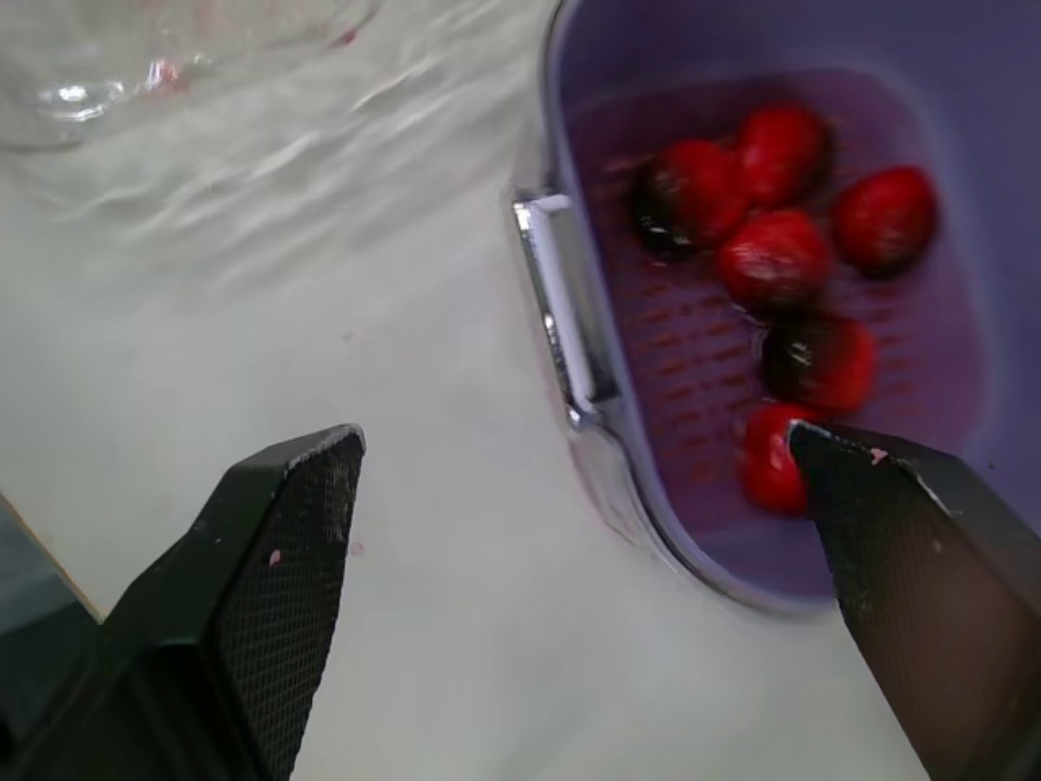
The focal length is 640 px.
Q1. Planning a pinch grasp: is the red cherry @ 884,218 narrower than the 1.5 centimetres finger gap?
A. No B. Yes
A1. A.

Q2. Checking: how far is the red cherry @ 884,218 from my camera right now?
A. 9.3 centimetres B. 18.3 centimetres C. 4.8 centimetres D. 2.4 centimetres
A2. B.

